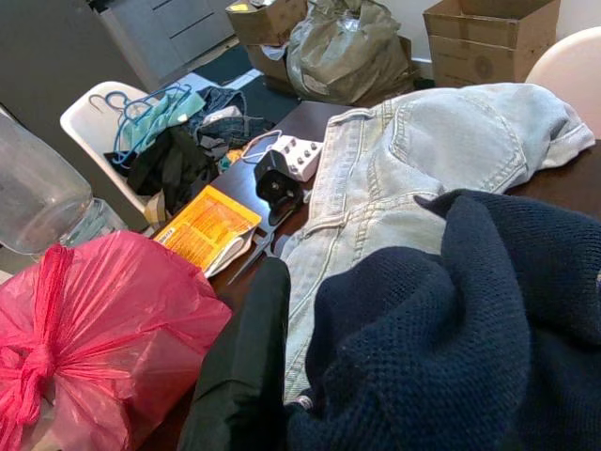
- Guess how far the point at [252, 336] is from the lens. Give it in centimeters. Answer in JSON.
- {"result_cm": 7.4}
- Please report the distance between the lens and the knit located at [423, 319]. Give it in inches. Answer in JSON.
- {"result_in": 2.5}
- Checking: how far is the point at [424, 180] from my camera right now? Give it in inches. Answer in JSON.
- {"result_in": 11.1}
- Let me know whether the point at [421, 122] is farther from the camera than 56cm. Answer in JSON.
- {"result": false}
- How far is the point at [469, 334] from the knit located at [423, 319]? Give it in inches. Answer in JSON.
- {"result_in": 0.3}
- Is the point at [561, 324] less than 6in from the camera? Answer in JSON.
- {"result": true}
